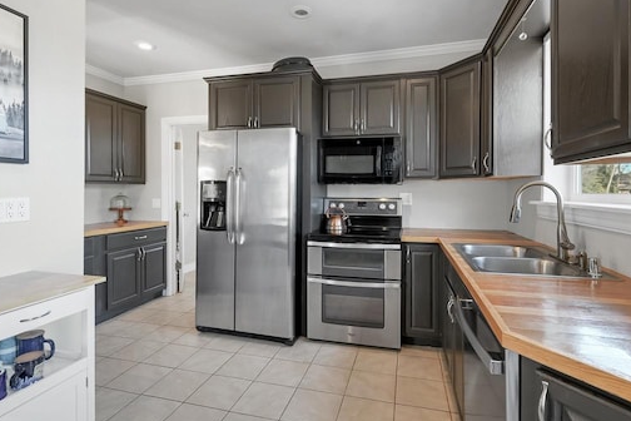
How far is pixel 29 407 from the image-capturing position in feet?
4.38

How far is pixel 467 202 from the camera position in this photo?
3206 millimetres

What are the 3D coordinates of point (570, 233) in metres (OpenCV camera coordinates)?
(1.47, 0.13, 1.93)

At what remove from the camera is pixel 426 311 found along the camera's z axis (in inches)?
108

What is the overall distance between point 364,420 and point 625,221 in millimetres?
1606

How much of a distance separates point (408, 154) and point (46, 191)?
261 centimetres

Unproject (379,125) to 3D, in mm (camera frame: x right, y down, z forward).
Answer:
(600, -789, 3070)

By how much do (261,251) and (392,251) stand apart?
1.08 m

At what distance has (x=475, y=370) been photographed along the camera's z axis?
1379mm

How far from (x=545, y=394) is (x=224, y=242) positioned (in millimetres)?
2501

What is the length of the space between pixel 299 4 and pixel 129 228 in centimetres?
269

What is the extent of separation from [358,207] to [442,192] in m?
0.83

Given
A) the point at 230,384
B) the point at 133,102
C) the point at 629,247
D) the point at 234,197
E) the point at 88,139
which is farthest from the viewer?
the point at 133,102

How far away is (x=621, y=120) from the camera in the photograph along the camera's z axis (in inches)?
34.9

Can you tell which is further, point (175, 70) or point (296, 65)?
point (175, 70)

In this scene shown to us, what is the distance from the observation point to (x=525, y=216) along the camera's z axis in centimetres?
266

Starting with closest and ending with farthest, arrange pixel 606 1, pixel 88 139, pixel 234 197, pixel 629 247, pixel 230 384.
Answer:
pixel 606 1, pixel 629 247, pixel 230 384, pixel 234 197, pixel 88 139

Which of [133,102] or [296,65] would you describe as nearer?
[296,65]

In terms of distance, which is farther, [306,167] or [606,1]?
[306,167]

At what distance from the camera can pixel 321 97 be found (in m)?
3.20

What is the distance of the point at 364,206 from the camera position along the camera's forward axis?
3.33 metres

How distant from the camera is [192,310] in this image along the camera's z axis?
12.1ft

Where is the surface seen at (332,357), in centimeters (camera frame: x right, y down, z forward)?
(13, 112, 265)
